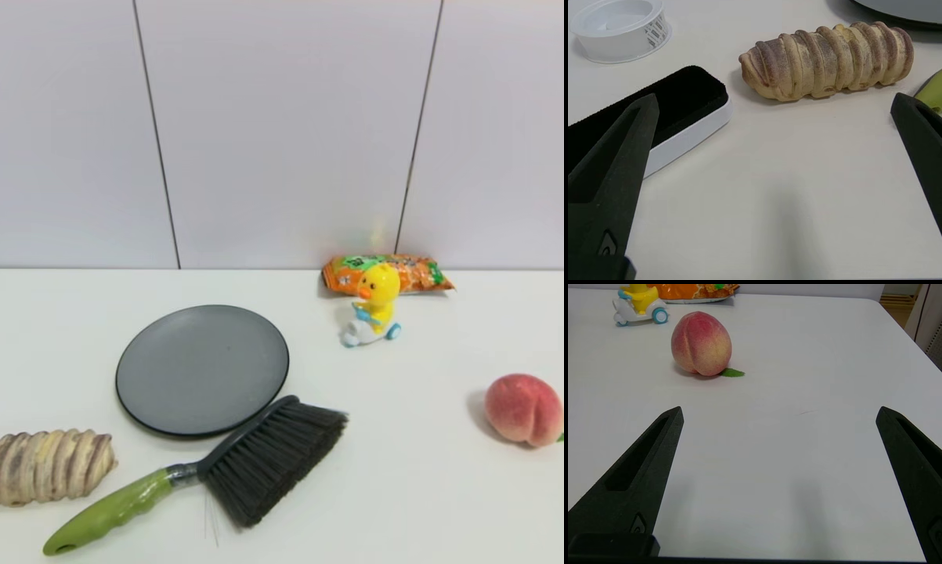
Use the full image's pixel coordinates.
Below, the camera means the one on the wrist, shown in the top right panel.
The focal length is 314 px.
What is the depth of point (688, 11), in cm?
42.0
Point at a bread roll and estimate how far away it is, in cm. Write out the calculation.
Location: (828, 60)
Endpoints: (742, 75), (913, 47)
Apparent size = sqrt((913 - 742)**2 + (75 - 47)**2) = 173 px
Real size ~ 14.3 cm
Distance from the camera = focal length * real size / apparent size = 314 * 14.3 / 173 = 26.0 cm
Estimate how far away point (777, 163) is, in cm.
22.2
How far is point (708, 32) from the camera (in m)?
0.372
